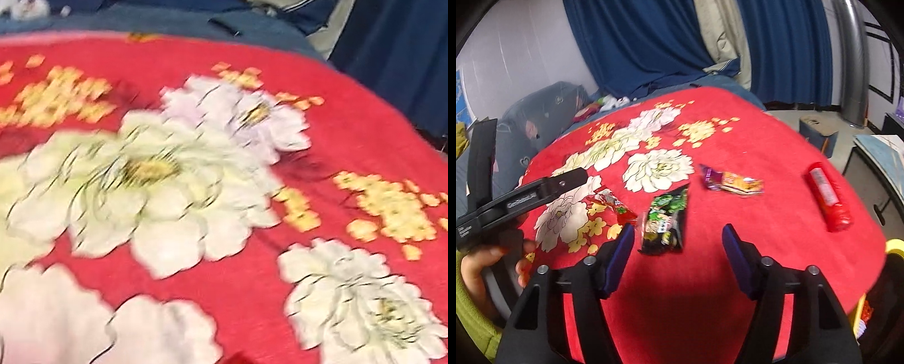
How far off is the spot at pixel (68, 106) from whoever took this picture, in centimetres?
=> 32.3 cm.
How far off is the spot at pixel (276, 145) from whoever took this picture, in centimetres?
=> 34.9 cm.
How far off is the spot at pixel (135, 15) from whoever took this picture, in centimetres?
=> 111.4 cm.
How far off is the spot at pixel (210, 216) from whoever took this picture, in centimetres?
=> 23.5 cm.
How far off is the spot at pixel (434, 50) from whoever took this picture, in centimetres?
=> 172.1 cm.
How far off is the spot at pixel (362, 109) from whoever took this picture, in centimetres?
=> 48.0 cm.
